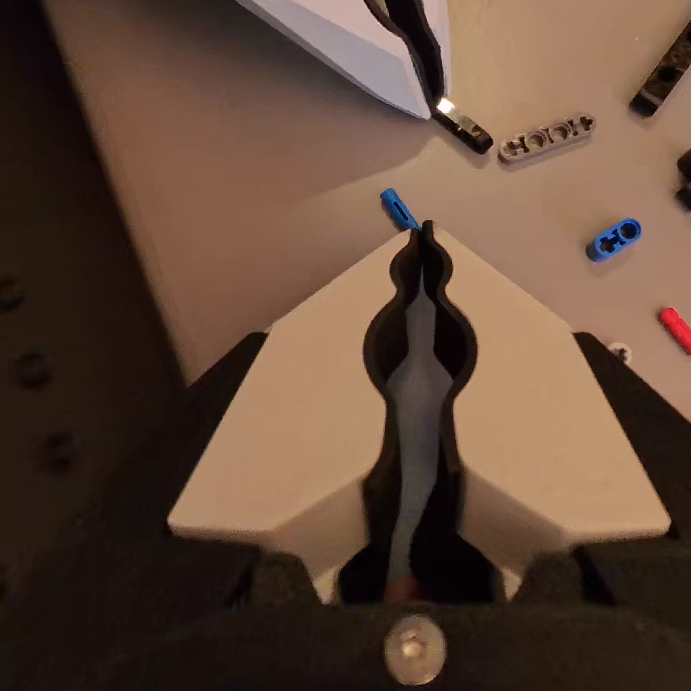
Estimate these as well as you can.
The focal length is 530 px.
What depth would a depth sensor at the camera report for the spot at pixel (x=53, y=89) in mm? Format: JSON
Answer:
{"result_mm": 163}
Could you estimate how far the blue pin at (x=400, y=209) is from the camera in mm? Format: JSON
Answer:
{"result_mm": 153}
Depth-wise, which is further back, the spot at pixel (x=686, y=430) or the spot at pixel (x=665, y=92)? Format: JSON
Answer:
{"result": "spot at pixel (x=665, y=92)"}
the depth at the spot at pixel (x=232, y=205) in mm? Format: JSON
Answer:
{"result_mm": 163}
Estimate how far from the lens the spot at pixel (x=84, y=374) is. I need it in mm. Format: JSON
Answer:
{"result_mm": 147}
What's the distance from my viewpoint to the spot at pixel (x=369, y=205) in mm? Format: JSON
Answer:
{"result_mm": 158}
Estimate the distance that separates the spot at pixel (x=665, y=92) and the blue pin at (x=400, y=209). I need it in mm. Format: JSON
Answer:
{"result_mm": 88}
